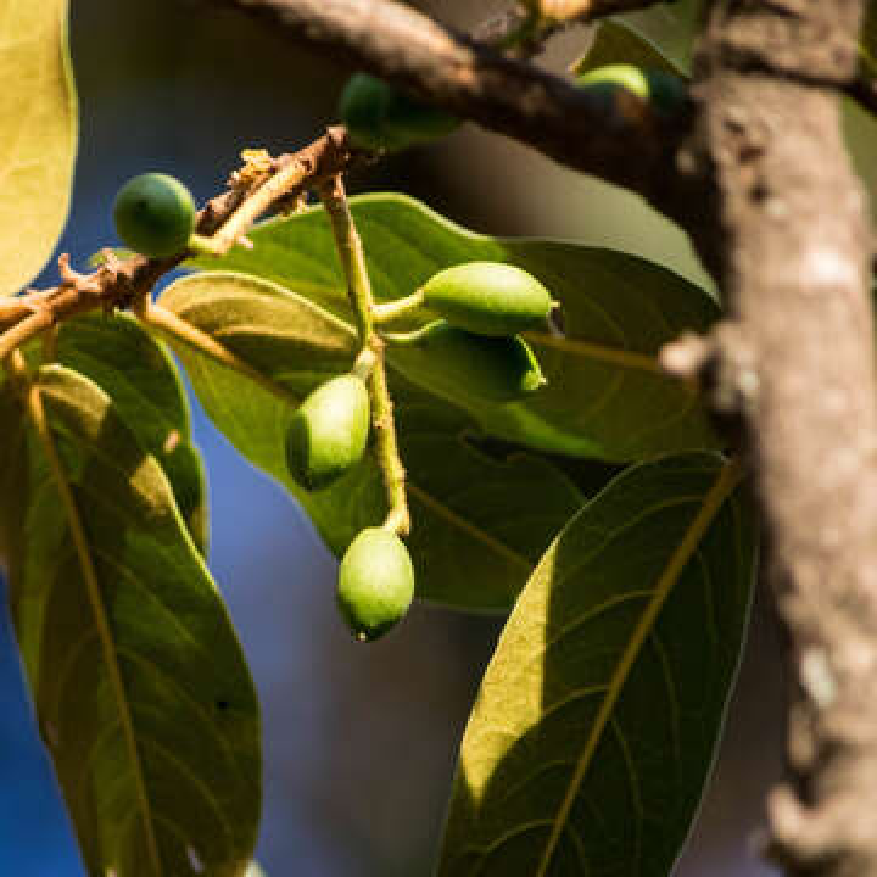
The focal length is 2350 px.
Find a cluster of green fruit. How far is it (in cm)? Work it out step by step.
Position in the image: (349, 417)
Edge pixels: (339, 607), (500, 266)
Apparent span = sqrt((500 - 339)^2 + (607 - 266)^2) = 377 px
Actual span ≈ 5.0 cm
Depth = focal length * actual span / apparent span = 2350 * 5.0 / 377 = 31.2 cm
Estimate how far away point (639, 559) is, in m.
0.339
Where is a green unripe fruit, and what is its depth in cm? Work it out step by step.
Position in the image: (476, 364)
Edge pixels: (405, 349), (546, 381)
Apparent span = sqrt((546 - 405)^2 + (381 - 349)^2) = 145 px
Actual span ≈ 2.0 cm
Depth = focal length * actual span / apparent span = 2350 * 2.0 / 145 = 32.4 cm
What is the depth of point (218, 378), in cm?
37.0
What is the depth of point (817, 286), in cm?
22.8
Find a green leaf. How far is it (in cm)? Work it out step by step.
Position in the image: (573, 361)
Edge pixels: (261, 225), (714, 439)
Apparent span = sqrt((714 - 261)^2 + (439 - 225)^2) = 501 px
Actual span ≈ 7.6 cm
Depth = focal length * actual span / apparent span = 2350 * 7.6 / 501 = 35.6 cm
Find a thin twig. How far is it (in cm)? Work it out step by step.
Position in the image: (369, 347)
Edge pixels: (334, 179), (405, 534)
Apparent span = sqrt((405 - 334)^2 + (534 - 179)^2) = 362 px
Actual span ≈ 4.9 cm
Depth = focal length * actual span / apparent span = 2350 * 4.9 / 362 = 31.8 cm
